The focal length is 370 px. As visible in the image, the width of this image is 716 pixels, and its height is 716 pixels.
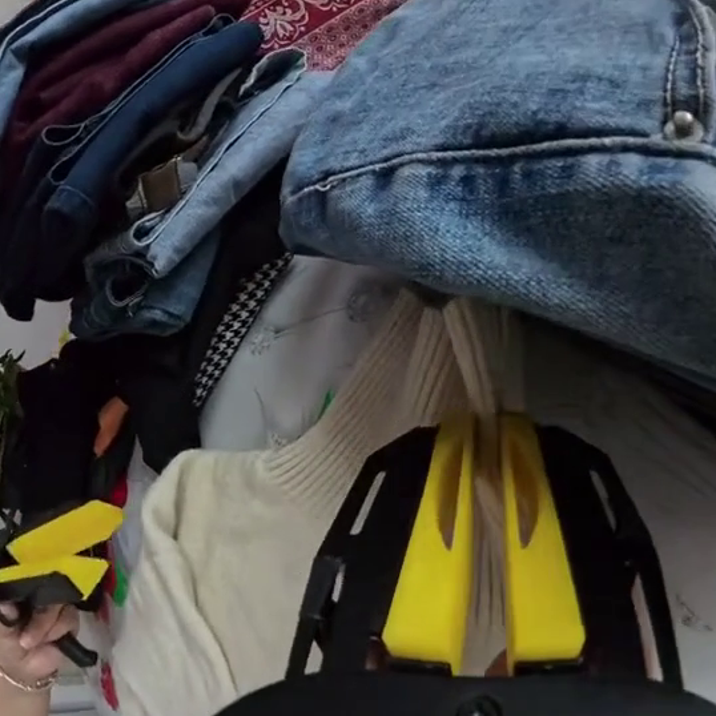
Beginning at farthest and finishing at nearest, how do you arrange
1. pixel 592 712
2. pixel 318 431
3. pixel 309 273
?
1. pixel 309 273
2. pixel 318 431
3. pixel 592 712

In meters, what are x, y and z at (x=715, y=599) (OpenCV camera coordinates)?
(0.149, 0.101, 0.086)

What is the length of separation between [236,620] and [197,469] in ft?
0.409

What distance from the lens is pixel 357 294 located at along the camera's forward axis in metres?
0.292

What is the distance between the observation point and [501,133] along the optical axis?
75 mm

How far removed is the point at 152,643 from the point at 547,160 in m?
0.414

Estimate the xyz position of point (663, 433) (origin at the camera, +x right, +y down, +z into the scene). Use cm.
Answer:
(14.0, 3.1, 13.1)

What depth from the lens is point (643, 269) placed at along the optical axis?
55 millimetres

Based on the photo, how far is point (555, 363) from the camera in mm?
178

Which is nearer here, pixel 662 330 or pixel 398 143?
pixel 662 330

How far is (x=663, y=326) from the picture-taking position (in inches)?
2.24

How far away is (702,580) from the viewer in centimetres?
9.3

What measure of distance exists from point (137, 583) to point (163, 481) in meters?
0.101

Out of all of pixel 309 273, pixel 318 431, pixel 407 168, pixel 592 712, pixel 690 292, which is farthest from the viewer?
pixel 309 273

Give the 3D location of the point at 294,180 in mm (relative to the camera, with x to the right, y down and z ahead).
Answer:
(-29, -74, 151)

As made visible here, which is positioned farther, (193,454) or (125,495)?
(125,495)

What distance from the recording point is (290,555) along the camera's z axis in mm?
224

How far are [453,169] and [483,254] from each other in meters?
0.025

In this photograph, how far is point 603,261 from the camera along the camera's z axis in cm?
6.1

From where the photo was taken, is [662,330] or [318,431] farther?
[318,431]

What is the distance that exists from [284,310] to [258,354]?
4.4cm

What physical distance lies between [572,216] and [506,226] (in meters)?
0.016

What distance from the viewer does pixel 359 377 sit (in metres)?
0.237
